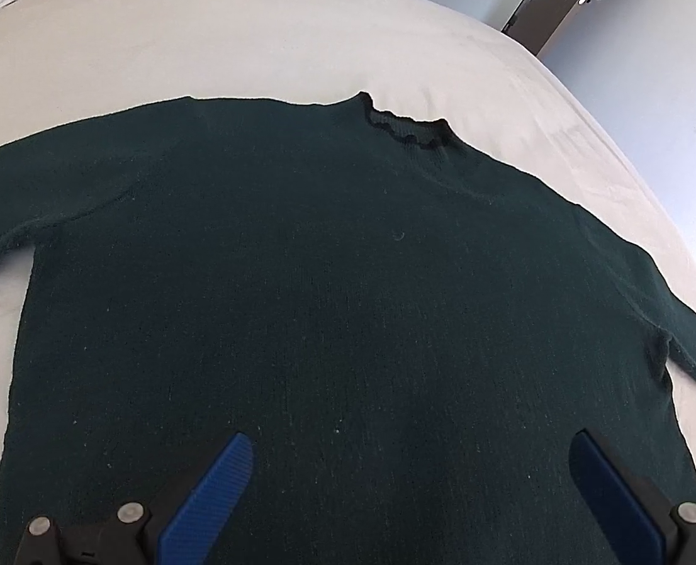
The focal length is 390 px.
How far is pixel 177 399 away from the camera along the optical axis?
0.421 ft

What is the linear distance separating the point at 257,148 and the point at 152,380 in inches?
5.97

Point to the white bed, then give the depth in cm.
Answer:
(284, 27), 41.0 cm

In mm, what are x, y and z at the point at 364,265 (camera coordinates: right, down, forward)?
(8, -9, 191)

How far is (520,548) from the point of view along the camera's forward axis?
0.384ft

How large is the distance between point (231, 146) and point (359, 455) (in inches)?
7.33

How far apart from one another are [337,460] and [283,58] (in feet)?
1.208

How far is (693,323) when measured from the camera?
0.934 ft

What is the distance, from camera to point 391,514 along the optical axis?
4.75 inches

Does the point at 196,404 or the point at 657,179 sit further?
the point at 657,179

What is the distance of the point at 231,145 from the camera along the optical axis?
0.720 feet

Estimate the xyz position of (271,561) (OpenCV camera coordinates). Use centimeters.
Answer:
(-2.9, 9.0, 10.1)

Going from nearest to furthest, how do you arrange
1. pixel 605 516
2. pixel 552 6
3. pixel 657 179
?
pixel 605 516 → pixel 657 179 → pixel 552 6

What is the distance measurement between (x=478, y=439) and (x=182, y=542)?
12.6 cm

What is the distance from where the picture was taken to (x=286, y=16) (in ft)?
1.464

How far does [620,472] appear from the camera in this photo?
6.8 cm

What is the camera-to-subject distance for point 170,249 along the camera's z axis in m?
0.164

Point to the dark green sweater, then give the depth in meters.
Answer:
(315, 323), 0.165 meters

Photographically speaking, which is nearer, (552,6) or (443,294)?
(443,294)
